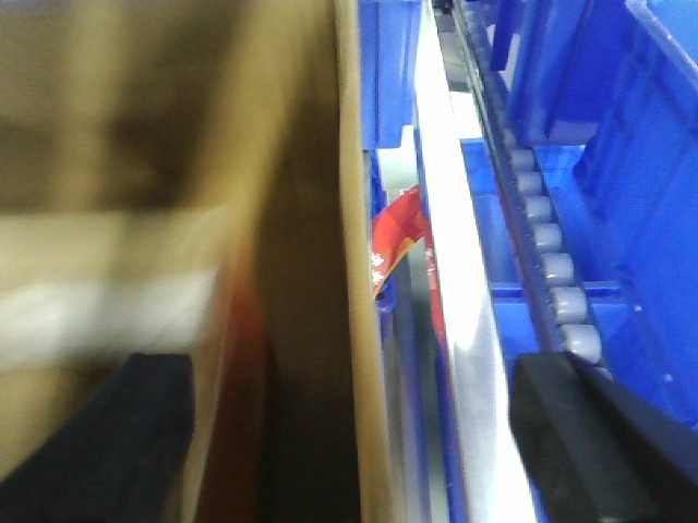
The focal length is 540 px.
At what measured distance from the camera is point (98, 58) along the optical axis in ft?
0.891

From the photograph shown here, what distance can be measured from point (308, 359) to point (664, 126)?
0.905 ft

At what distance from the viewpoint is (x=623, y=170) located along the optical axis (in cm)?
42.9

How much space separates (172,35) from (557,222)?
34.4 centimetres

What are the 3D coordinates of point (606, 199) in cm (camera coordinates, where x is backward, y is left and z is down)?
(-46.8, -22.3, -3.9)

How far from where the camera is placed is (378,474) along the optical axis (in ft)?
0.357

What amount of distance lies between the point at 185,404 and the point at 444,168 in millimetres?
394

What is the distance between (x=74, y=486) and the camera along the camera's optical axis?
2.88 inches

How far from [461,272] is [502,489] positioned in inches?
6.06

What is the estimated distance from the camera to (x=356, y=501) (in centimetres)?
27.1

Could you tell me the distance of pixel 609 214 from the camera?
46.3 centimetres

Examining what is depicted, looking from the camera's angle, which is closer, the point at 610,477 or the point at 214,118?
the point at 610,477

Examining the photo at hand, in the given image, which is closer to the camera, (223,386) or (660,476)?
(660,476)

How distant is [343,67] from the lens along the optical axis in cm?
18.8

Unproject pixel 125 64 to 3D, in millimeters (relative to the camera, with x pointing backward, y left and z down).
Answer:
(-276, 112, -92)

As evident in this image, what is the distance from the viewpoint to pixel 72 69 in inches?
10.77

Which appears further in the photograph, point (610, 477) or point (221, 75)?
point (221, 75)

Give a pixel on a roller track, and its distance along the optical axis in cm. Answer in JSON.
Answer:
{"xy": [545, 263], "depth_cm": 44.3}
